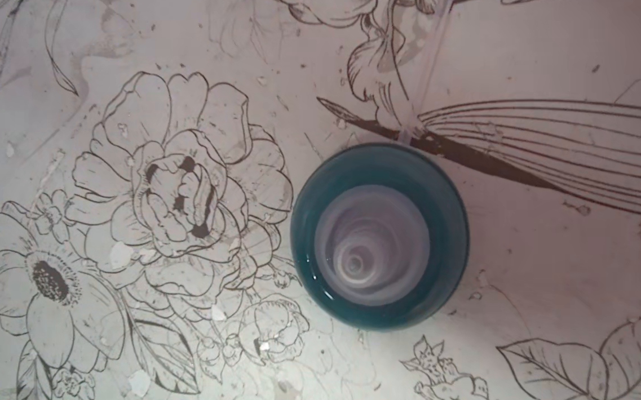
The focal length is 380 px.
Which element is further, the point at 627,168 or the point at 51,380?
the point at 51,380

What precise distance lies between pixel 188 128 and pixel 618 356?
0.194 m

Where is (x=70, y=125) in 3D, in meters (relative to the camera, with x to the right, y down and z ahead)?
(-0.122, -0.033, 0.190)

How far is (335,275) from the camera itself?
0.129 meters

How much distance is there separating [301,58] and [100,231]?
0.122m

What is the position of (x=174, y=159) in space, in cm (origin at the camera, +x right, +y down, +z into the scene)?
(-6.7, -1.7, 17.8)

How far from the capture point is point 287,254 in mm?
165

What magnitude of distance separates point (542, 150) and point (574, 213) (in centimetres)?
2.5

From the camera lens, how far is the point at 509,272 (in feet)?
0.475

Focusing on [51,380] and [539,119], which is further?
[51,380]

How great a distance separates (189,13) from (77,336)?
15.4 cm

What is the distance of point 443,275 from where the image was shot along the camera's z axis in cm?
13.0

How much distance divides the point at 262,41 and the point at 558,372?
17.3 centimetres

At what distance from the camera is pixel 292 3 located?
0.550 feet

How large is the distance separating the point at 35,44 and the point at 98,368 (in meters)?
0.153

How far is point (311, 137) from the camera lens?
6.46 inches

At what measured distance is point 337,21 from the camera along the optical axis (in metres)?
0.163

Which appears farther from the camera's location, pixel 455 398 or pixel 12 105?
pixel 12 105

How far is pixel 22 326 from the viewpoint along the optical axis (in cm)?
19.3

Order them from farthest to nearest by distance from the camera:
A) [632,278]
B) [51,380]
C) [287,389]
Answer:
[51,380], [287,389], [632,278]

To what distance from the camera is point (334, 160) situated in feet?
0.468

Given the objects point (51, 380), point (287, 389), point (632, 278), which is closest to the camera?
point (632, 278)

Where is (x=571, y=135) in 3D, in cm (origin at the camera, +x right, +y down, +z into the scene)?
(9.4, -2.2, 14.2)
